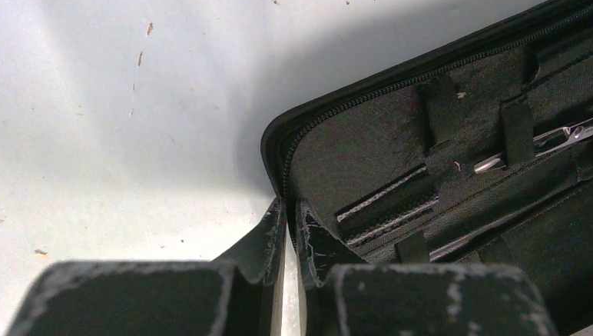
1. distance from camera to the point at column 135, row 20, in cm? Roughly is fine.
11 cm
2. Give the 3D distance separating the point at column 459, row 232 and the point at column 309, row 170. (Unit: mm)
105 mm
